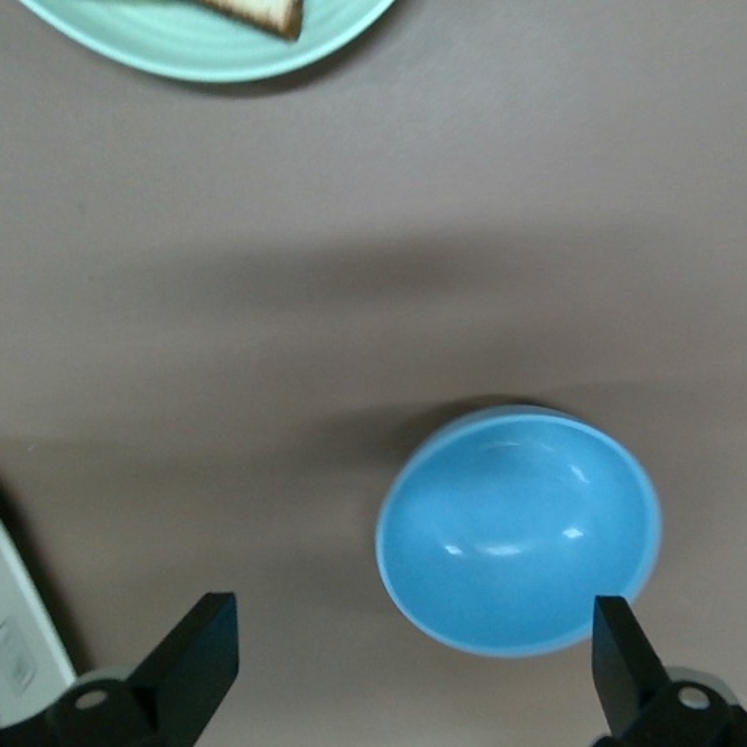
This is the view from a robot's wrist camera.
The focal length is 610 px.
The side-to-side move that centers the gripper on the blue bowl @ [519, 514] is 4.5 centimeters to the right.
Projected onto the approach axis, the distance from the fingertips to the blue bowl @ [519, 514] comes to 16.8 centimeters.
